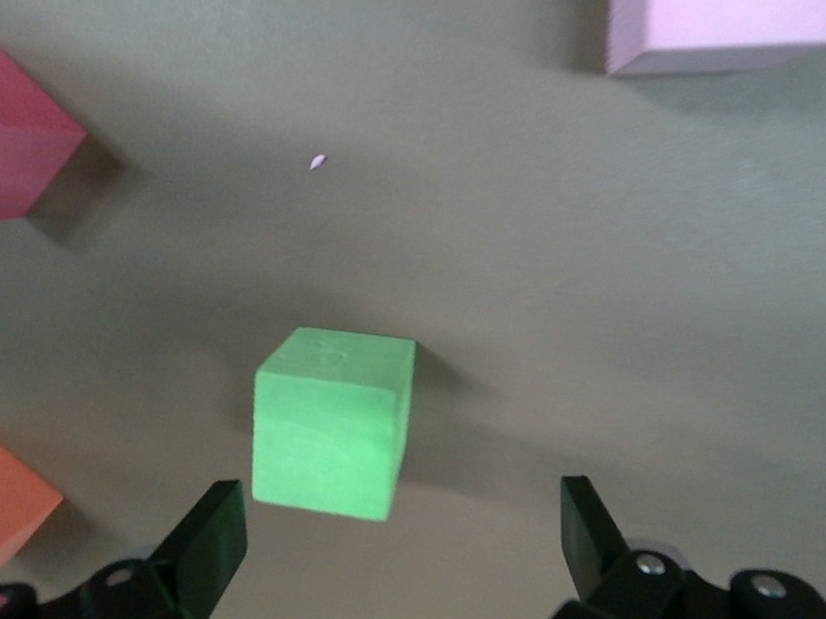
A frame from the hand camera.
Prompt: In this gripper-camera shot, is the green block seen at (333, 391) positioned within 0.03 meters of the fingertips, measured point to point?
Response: nope

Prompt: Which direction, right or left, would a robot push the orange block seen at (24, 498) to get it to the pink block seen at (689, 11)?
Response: right

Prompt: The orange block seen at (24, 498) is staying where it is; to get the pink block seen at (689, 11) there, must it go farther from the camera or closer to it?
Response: farther

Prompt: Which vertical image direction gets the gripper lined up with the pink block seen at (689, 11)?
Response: up

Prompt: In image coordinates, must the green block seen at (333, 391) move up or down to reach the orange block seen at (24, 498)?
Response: down

